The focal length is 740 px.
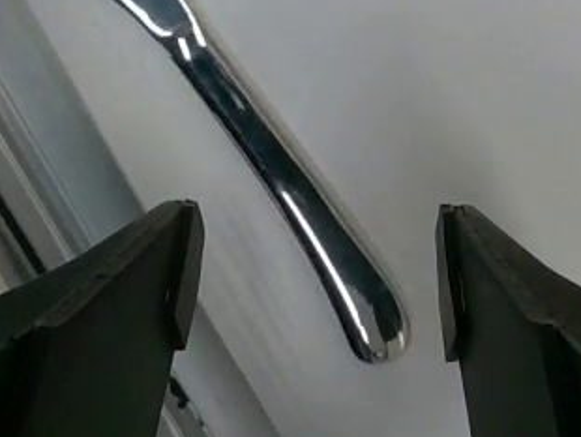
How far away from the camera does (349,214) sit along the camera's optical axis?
214mm

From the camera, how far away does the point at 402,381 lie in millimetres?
229

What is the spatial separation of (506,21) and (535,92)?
0.070ft

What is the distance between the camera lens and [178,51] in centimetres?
20.2

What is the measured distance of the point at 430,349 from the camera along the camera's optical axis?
22.5cm

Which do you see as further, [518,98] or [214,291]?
[214,291]

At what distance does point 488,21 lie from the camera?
0.632ft

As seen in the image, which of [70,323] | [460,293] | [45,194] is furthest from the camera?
[45,194]

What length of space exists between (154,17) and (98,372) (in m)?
0.122

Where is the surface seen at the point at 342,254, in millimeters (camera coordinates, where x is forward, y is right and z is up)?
(215, 15, -10)

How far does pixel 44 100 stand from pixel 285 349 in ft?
0.332

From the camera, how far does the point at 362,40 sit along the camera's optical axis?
0.647 ft

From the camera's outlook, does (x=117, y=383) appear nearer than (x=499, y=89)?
Yes

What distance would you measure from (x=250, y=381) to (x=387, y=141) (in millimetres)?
85

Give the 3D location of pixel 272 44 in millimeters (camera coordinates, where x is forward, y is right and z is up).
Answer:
(200, -5, 48)

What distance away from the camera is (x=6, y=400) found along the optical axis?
0.077 metres

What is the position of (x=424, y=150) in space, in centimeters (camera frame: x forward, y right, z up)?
(20.5, 3.8, 1.9)

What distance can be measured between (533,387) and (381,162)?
0.428ft

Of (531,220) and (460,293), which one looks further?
(531,220)

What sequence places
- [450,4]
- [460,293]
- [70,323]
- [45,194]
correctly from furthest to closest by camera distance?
[45,194], [450,4], [460,293], [70,323]

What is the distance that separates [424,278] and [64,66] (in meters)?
0.119

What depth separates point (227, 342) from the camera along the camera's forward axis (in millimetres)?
229

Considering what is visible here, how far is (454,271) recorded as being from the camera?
140 mm
